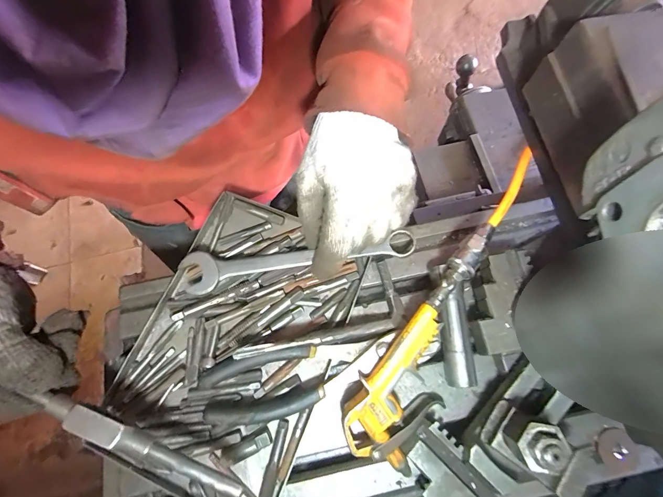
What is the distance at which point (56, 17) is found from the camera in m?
0.16

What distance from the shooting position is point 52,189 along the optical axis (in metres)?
0.29

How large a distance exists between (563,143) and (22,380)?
1.417 feet

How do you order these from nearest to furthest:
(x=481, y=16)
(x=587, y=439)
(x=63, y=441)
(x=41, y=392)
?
1. (x=41, y=392)
2. (x=587, y=439)
3. (x=63, y=441)
4. (x=481, y=16)

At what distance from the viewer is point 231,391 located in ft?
0.93

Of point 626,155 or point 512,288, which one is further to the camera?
point 512,288

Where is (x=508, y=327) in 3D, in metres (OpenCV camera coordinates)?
(0.144, 0.064, 0.264)

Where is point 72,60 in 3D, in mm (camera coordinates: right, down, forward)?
(-132, -96, 165)

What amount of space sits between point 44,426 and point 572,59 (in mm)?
1532

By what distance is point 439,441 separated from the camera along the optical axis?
0.26 metres

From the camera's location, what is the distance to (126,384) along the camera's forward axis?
0.28 metres

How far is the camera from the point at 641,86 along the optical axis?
20.5cm

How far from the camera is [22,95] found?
7.07 inches

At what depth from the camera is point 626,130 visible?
16.8cm

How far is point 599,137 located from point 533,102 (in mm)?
72

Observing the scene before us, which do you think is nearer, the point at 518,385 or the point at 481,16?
the point at 518,385

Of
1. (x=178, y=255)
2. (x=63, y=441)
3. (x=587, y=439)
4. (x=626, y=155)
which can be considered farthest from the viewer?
(x=63, y=441)

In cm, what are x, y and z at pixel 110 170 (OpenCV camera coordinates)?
(-18.4, -6.5, 26.9)

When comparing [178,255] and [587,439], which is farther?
[178,255]

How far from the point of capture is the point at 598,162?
0.19 meters

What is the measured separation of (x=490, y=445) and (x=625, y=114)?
0.798 feet

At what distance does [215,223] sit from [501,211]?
0.28 meters

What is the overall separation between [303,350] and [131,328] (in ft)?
0.57
